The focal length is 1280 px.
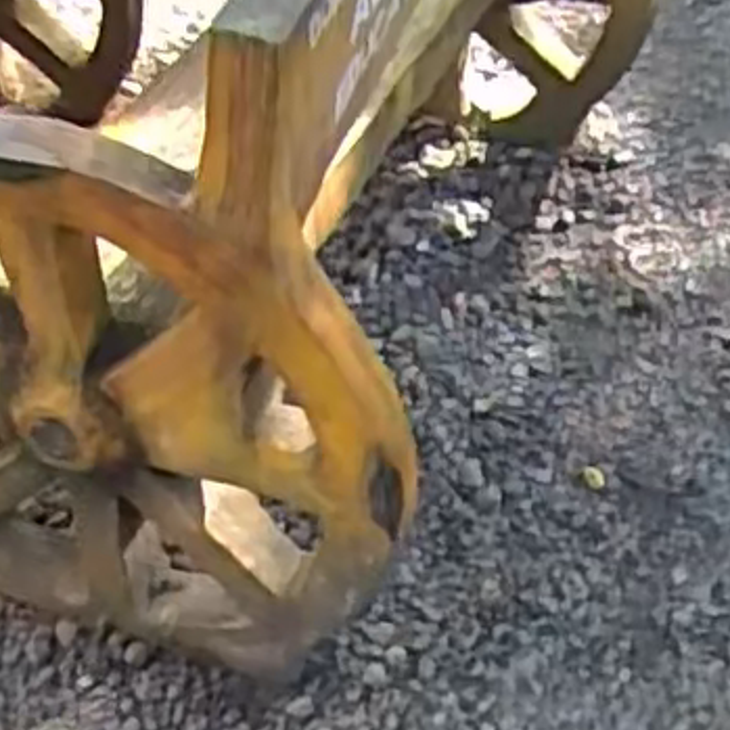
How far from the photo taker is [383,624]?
1.462 metres

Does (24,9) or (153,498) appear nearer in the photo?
(153,498)

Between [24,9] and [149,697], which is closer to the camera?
[149,697]

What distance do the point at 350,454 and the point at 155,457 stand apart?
20.7 cm

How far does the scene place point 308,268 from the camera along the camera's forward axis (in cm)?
113.6

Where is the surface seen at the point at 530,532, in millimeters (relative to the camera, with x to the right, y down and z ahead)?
(202, 205, 1586)

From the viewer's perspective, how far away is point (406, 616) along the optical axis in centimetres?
147.4

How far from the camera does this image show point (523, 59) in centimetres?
212.9

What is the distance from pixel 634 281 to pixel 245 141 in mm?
1063

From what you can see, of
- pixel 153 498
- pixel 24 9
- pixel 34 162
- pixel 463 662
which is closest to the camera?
pixel 34 162

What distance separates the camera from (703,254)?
1.988 m

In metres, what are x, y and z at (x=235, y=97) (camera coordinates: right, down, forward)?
(-0.102, -0.210, 0.997)

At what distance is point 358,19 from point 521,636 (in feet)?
2.380

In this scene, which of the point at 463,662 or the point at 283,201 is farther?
the point at 463,662

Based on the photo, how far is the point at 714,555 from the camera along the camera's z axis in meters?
1.553

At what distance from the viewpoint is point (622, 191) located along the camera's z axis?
211.2 cm

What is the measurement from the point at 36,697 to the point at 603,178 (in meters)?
1.253

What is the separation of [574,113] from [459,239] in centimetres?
40.0

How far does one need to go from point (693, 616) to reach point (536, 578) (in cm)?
18.1

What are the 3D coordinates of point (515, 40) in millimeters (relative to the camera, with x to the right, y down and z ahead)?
(247, -534, 2108)

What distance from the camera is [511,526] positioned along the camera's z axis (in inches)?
62.57

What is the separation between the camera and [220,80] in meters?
0.992

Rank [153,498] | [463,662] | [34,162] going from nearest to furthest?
[34,162] < [153,498] < [463,662]
